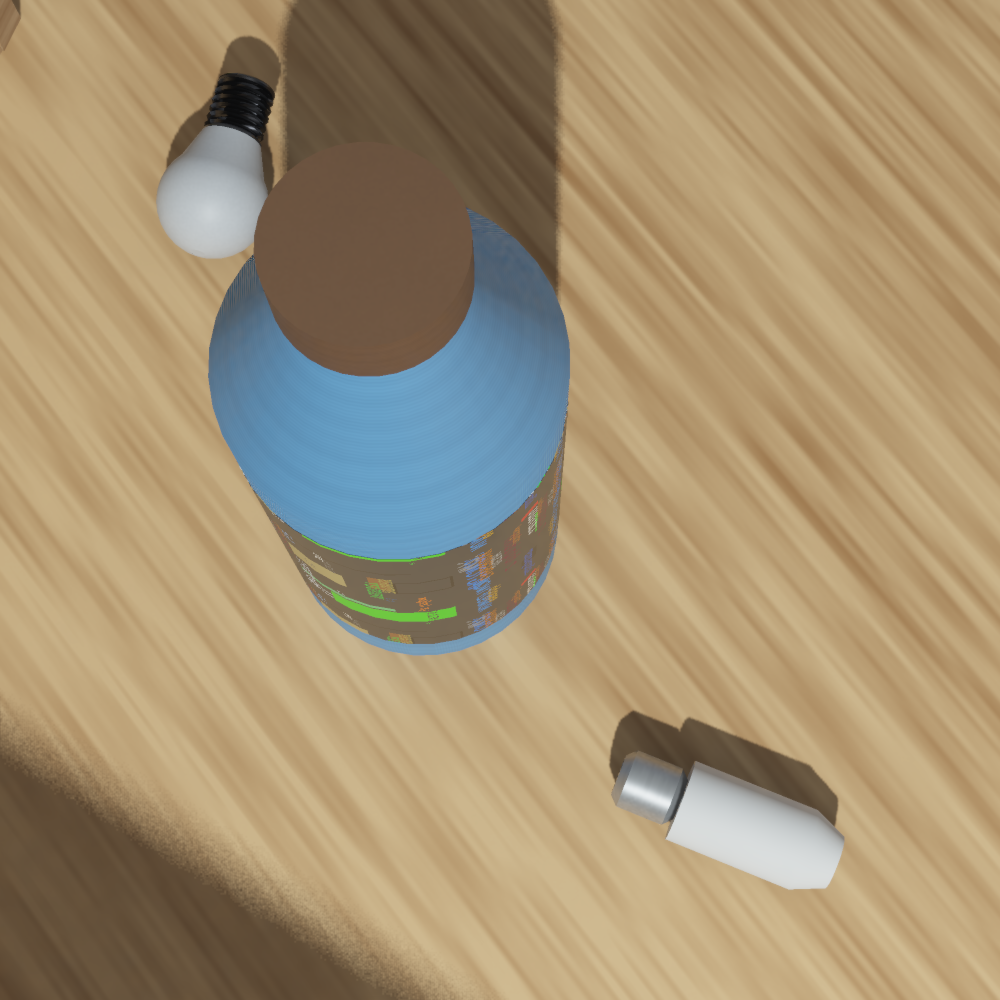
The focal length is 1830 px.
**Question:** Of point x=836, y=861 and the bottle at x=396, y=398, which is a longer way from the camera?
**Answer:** point x=836, y=861

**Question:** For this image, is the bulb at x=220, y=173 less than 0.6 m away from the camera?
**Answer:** yep

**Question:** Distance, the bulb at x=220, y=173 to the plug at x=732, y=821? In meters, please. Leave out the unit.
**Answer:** 0.179

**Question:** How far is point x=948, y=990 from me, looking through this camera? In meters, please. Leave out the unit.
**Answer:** 0.386

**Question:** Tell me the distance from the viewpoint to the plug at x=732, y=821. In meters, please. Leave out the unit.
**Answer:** 0.377

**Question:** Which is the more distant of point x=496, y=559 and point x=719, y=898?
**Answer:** point x=719, y=898

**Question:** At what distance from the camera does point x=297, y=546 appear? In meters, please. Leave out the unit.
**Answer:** 0.328

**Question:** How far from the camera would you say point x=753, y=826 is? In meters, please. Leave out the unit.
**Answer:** 0.377

